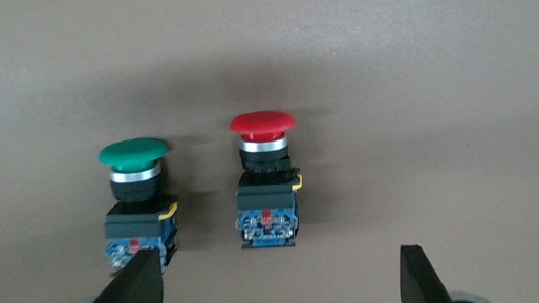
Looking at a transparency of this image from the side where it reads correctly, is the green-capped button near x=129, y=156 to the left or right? Left.
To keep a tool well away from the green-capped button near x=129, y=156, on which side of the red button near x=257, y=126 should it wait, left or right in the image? Right.
